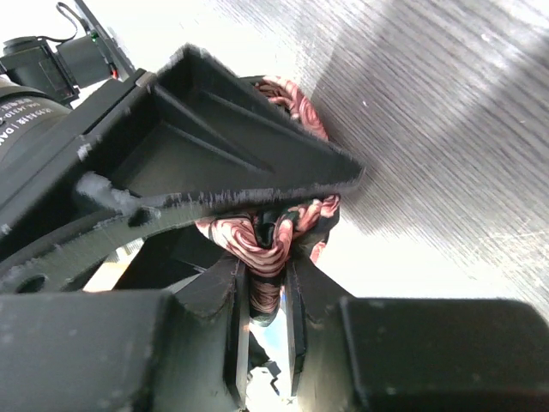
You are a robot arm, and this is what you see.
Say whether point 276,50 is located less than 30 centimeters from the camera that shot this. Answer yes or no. yes
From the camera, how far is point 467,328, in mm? Looks like 33 millimeters.
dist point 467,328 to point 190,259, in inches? Straight line: 5.5 inches.
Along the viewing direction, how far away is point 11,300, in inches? The depth is 1.4 inches.
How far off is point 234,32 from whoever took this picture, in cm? That's 17.7 centimeters.
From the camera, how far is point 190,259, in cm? Roughly 15.9 centimeters.
